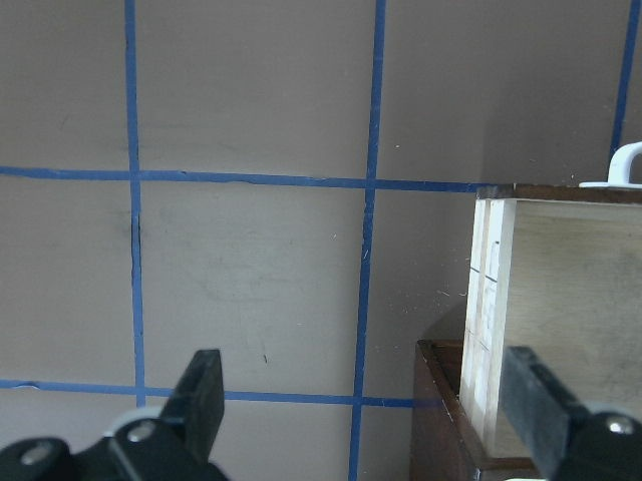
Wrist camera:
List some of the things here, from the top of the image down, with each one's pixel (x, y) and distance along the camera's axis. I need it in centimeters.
1. brown wooden drawer box: [556, 272]; 36.4 cm
2. brown wooden drawer box: [445, 446]; 37.5 cm

